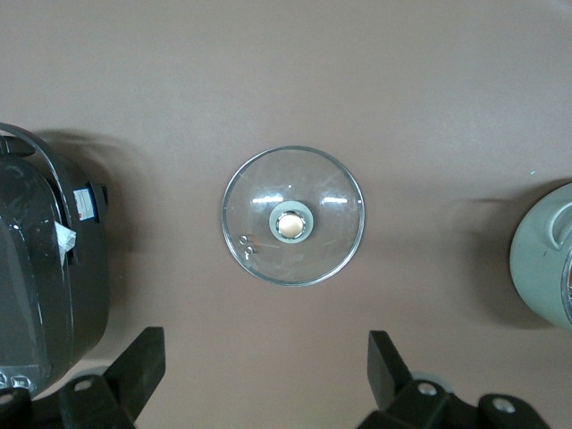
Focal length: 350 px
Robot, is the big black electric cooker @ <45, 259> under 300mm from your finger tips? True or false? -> False
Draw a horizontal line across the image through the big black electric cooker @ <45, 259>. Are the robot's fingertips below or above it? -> Below
